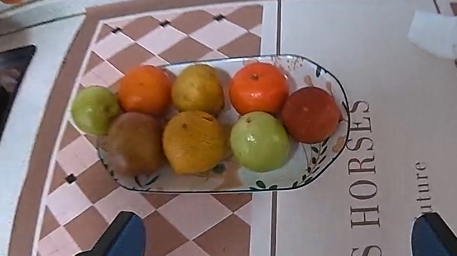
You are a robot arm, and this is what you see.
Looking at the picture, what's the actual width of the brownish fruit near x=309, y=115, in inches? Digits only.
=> 2.1
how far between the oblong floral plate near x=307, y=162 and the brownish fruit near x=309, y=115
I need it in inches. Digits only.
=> 2.0
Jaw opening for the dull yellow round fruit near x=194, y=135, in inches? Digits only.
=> 2.3
